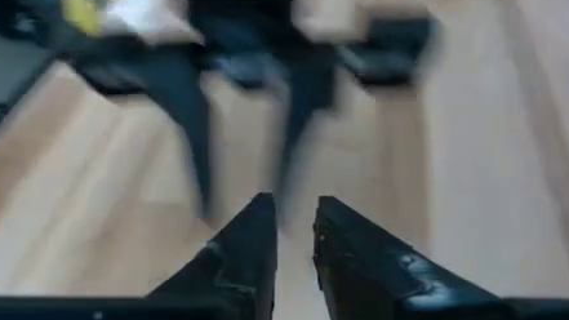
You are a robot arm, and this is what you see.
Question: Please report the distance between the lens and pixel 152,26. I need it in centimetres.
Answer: 39.8 centimetres

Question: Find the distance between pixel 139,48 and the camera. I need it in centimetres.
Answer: 20.0 centimetres

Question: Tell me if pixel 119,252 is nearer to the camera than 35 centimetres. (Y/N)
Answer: Y

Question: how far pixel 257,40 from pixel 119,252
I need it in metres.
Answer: 0.144 metres

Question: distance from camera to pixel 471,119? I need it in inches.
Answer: 11.5 inches

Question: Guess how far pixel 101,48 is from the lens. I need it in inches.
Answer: 7.5 inches

